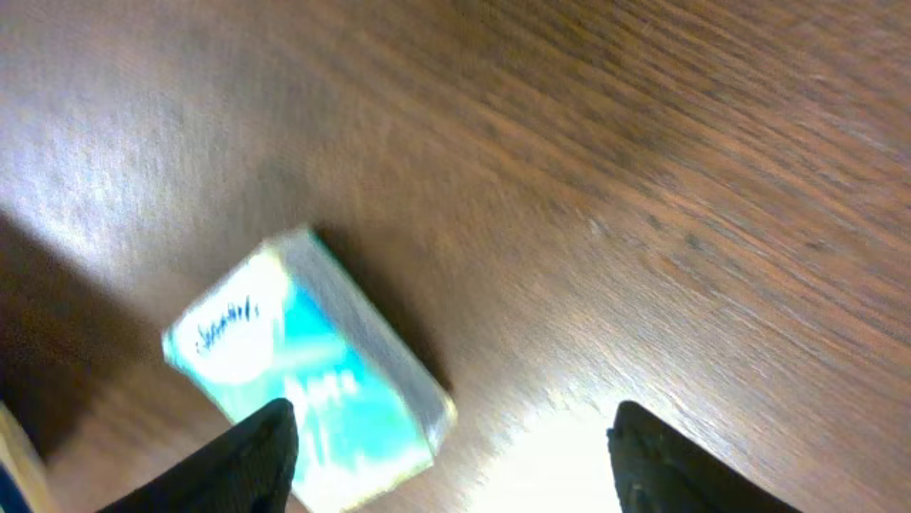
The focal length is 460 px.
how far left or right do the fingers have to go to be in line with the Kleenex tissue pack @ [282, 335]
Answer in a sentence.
The lateral shift required before the jaws line up with the Kleenex tissue pack @ [282, 335] is 4.5 cm to the left.
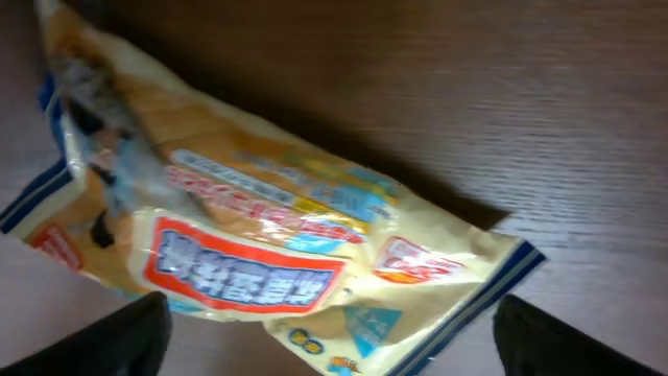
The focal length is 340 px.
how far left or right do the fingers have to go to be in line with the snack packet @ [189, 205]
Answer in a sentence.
The lateral shift required before the jaws line up with the snack packet @ [189, 205] is 5.3 cm to the left.
